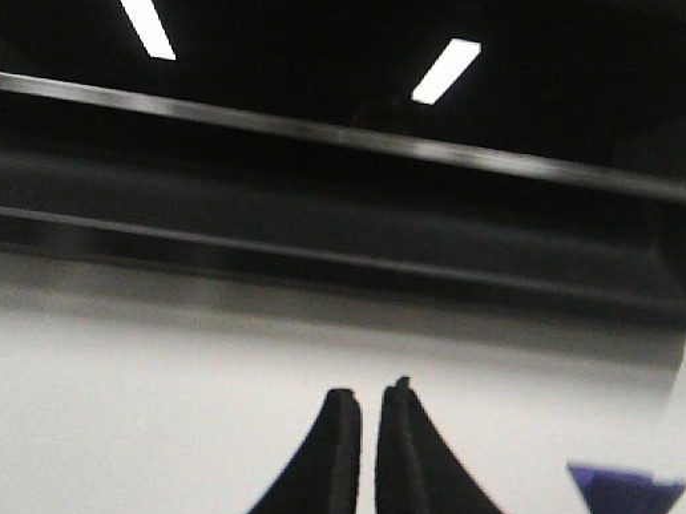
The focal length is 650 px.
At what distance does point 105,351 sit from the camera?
1.819ft

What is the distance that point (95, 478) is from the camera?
529 millimetres

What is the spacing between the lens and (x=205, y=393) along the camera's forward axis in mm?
554

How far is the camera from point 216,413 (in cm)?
55.1

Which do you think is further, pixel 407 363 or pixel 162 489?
pixel 407 363

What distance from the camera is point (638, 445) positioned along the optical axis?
0.588 metres

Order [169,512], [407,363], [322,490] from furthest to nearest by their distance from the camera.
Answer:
[407,363], [169,512], [322,490]

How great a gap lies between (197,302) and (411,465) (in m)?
0.507

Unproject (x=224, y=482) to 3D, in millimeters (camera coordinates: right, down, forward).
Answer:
(-96, 182, 539)

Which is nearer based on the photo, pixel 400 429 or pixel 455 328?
pixel 400 429

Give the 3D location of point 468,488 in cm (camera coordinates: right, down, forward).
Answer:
(1.5, 2.8, 8.0)

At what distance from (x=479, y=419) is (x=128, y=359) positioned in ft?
0.996

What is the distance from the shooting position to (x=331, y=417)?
0.100 m

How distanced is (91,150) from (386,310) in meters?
0.288

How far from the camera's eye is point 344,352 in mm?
578

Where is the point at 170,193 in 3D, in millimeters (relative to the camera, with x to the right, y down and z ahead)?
(-144, -53, 555)

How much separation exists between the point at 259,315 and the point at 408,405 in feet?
1.575

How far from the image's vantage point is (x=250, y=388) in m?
0.559

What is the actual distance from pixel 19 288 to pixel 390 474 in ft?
1.785

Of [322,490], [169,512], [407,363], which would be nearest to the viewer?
[322,490]

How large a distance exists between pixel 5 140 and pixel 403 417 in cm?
55.4

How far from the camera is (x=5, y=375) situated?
0.541 meters

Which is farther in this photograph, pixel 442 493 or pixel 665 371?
pixel 665 371
